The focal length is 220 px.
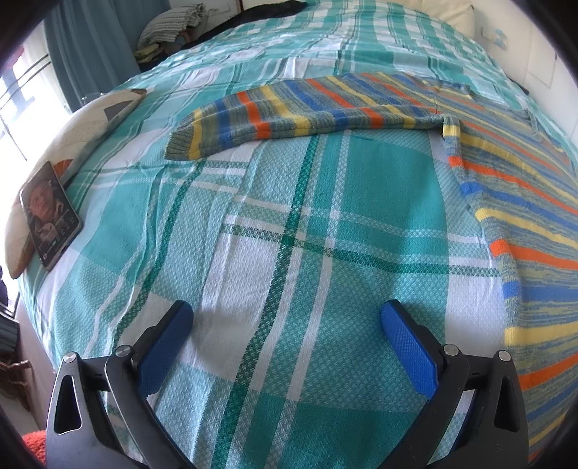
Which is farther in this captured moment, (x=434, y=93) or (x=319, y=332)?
(x=434, y=93)

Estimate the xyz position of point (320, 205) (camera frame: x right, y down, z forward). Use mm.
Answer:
(19, -18, 116)

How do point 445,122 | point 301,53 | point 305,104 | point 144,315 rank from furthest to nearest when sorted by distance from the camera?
point 301,53, point 305,104, point 445,122, point 144,315

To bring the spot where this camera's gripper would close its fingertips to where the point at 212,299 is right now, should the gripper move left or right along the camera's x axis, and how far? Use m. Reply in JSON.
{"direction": "left", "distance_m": 0.034}

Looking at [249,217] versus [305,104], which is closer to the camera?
[249,217]

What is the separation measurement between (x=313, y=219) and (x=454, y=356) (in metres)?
0.091

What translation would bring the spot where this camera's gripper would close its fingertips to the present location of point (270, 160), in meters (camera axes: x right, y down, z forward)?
(-0.010, -0.086, 0.008)

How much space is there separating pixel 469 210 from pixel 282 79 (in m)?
0.236

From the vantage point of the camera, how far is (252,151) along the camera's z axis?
145 mm

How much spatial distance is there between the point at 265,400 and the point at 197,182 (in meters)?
0.131

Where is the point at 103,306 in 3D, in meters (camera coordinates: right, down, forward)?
(-0.109, 0.041, 0.096)

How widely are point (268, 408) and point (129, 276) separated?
103mm

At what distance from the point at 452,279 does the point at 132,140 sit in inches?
12.84

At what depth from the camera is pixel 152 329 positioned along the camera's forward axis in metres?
0.074

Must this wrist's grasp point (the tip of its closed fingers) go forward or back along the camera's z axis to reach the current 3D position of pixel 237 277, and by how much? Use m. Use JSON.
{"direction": "back", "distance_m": 0.029}

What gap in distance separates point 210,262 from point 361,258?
2.89 inches

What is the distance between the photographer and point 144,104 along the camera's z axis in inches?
10.35

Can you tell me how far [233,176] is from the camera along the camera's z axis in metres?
0.134

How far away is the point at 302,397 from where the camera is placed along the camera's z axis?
71mm

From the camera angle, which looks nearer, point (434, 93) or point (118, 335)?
point (118, 335)

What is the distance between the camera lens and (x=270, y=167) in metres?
0.135

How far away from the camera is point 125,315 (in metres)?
0.093

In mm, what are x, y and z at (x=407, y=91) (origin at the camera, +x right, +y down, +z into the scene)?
(138, -168, 183)

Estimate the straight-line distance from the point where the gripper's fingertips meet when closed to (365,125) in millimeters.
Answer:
136

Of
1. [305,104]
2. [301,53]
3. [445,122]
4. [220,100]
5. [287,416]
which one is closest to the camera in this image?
[287,416]

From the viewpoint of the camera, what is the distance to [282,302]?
93 mm

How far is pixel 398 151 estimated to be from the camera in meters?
0.134
